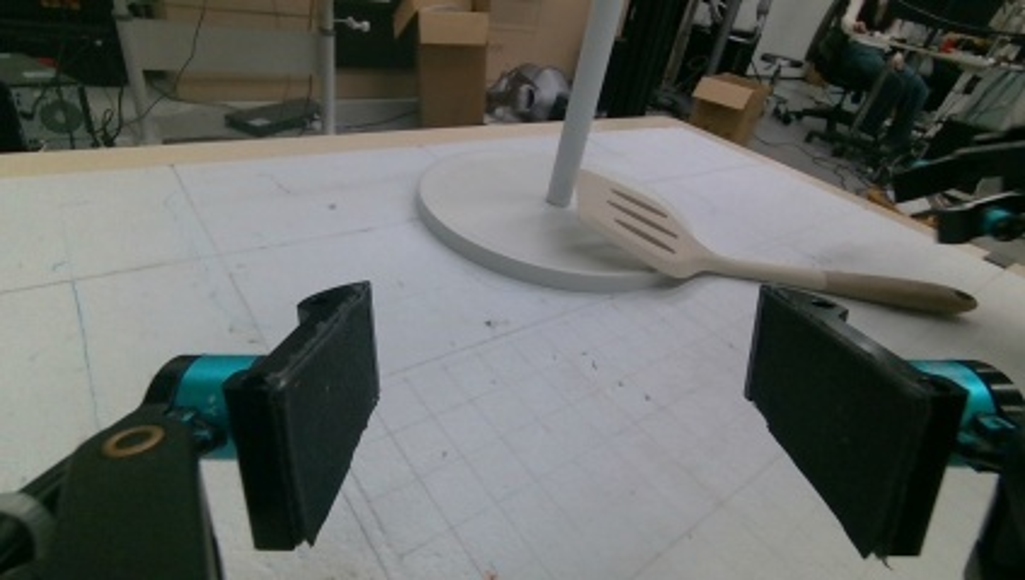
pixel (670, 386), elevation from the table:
0.0cm
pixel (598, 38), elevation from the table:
13.2cm
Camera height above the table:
17.1cm
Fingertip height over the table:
10.5cm
